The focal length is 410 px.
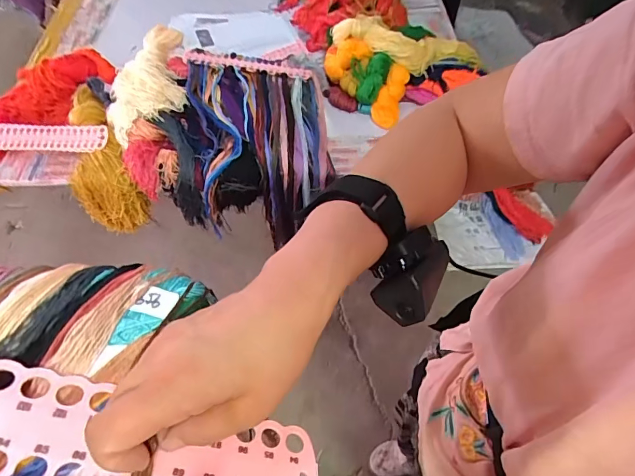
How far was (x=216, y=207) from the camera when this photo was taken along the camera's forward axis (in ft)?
3.125

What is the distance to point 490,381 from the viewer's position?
291mm

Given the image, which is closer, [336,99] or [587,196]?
[587,196]

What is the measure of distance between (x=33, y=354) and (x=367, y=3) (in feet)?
4.220

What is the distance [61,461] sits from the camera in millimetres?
191

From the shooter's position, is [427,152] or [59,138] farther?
[59,138]

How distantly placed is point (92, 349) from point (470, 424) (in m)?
0.309

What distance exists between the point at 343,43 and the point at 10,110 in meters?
0.758

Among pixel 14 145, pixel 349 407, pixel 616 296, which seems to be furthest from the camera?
pixel 349 407

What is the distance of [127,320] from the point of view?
238 millimetres

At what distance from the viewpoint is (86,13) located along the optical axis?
3.801ft

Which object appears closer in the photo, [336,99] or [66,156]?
[66,156]

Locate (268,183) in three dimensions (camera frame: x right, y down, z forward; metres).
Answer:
(-0.106, -0.120, 0.933)

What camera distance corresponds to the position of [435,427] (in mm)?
380

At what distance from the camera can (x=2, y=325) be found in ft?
0.747

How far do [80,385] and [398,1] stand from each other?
4.457 ft

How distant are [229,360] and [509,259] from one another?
5.209 feet

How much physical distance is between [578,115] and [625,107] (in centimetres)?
2.6

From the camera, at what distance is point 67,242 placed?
5.156ft

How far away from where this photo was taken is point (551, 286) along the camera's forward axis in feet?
0.741

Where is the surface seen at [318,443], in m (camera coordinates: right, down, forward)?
(0.005, 0.588, 1.130)

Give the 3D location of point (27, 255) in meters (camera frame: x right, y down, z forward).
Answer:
(-1.039, 0.068, 1.530)

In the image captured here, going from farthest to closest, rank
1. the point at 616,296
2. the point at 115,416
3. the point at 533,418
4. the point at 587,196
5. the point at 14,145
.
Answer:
1. the point at 14,145
2. the point at 587,196
3. the point at 533,418
4. the point at 616,296
5. the point at 115,416
